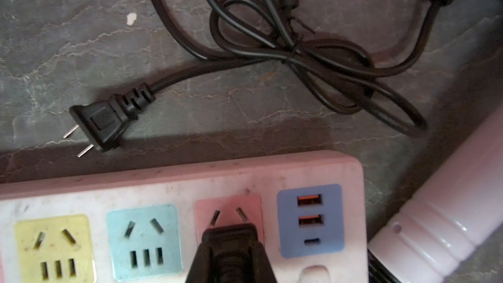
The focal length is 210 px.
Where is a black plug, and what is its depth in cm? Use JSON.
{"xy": [103, 119], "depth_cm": 11.4}
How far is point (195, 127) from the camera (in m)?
0.133
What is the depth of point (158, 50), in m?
0.129
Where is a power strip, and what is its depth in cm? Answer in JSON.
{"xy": [89, 243], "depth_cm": 10.3}
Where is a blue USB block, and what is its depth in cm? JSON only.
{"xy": [309, 208], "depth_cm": 10.9}
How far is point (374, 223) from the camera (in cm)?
14.5
